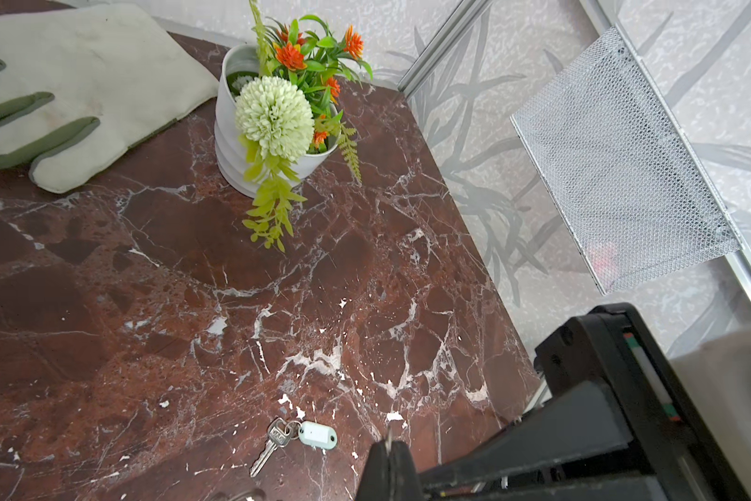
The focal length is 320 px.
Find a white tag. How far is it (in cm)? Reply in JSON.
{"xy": [317, 435], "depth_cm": 34.8}
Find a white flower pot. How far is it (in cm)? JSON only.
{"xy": [239, 59], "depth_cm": 33.4}
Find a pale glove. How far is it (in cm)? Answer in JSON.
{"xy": [98, 79], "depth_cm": 32.7}
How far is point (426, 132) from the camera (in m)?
0.82
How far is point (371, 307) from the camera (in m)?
0.47
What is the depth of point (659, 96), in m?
0.50
